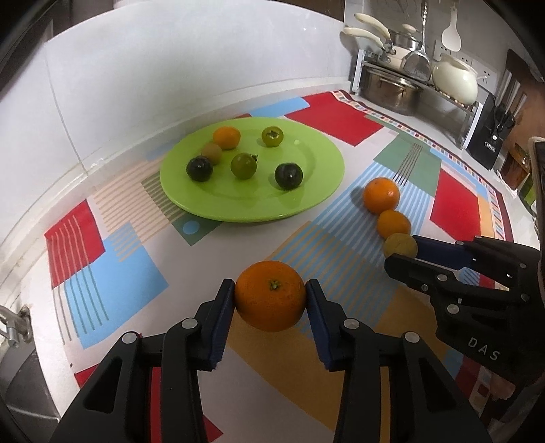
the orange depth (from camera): 9.9 cm
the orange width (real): 3.8 cm
